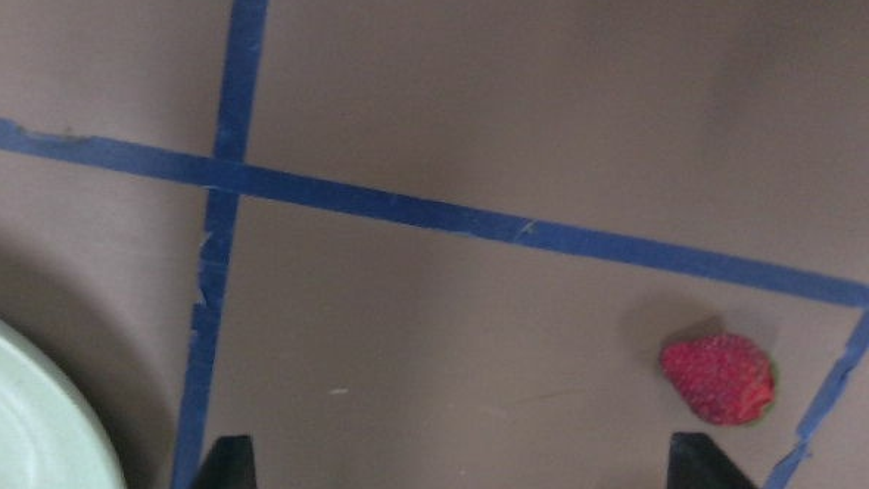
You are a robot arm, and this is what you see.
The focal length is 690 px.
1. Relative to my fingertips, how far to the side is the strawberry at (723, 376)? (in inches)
Probably 3.7 in to the right.
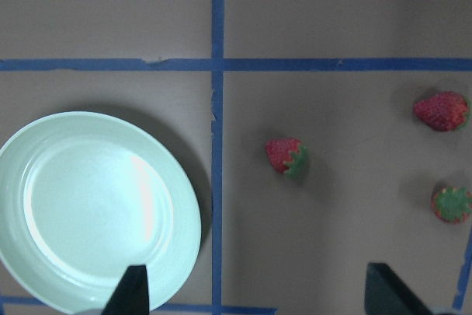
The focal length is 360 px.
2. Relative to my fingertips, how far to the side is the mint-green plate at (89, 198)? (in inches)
Probably 5.7 in to the left.
